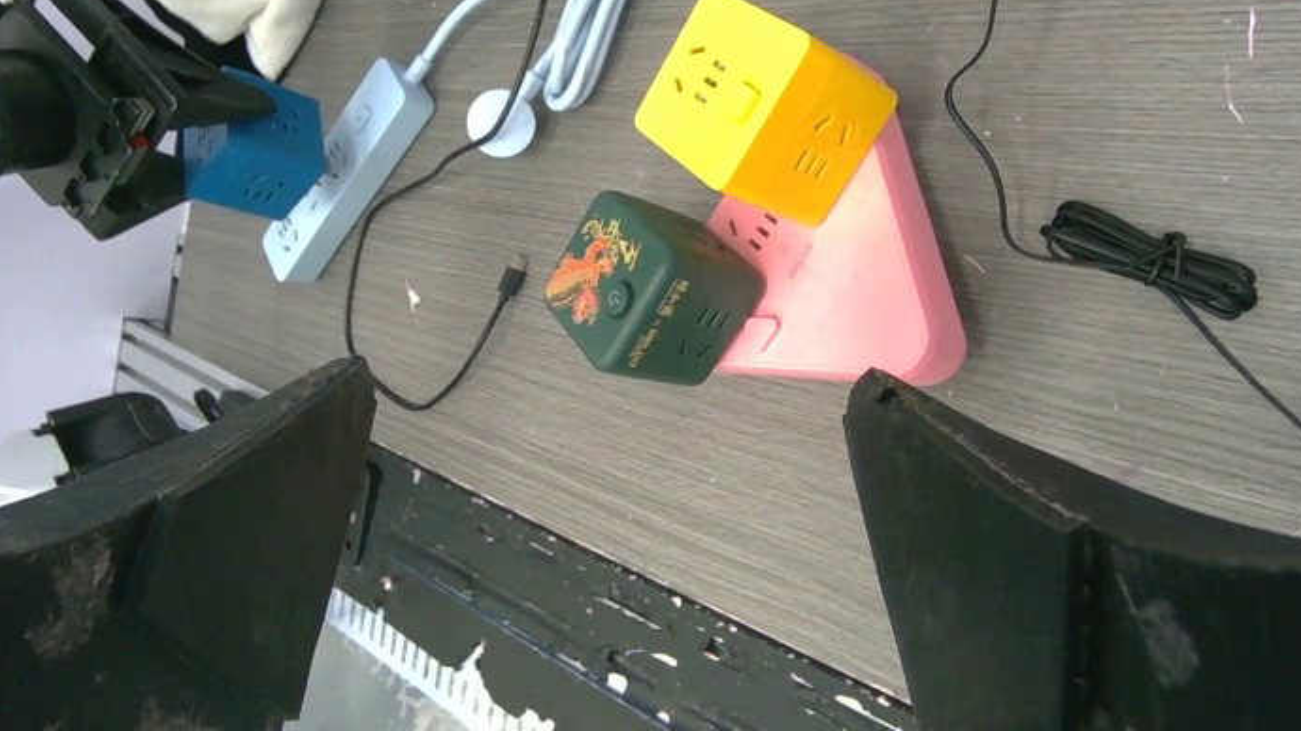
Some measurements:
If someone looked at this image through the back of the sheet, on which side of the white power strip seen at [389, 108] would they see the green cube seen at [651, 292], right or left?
left
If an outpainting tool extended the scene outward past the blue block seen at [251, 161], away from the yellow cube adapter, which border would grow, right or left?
left
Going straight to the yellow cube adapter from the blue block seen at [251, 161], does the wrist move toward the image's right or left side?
right
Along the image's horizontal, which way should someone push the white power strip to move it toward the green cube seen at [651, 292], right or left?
right
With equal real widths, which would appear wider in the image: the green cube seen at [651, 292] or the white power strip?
the green cube
